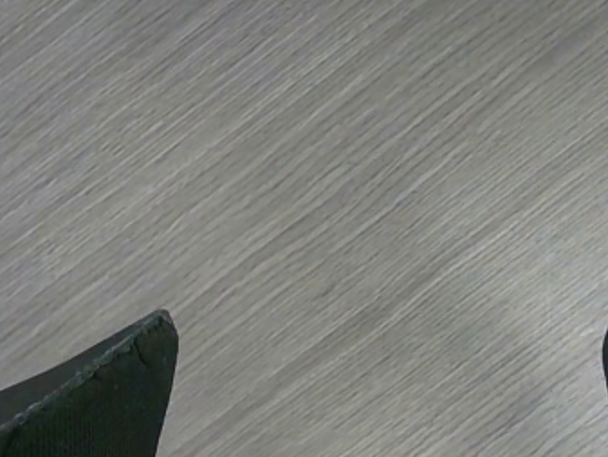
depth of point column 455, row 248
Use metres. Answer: 0.282 metres
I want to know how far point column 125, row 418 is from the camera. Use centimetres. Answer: 12.7 centimetres
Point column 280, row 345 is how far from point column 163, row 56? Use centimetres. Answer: 13.6 centimetres
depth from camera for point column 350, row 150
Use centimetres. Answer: 29.7 centimetres
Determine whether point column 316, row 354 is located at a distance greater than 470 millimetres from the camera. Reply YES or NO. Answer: NO
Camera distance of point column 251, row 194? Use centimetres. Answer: 30.5 centimetres
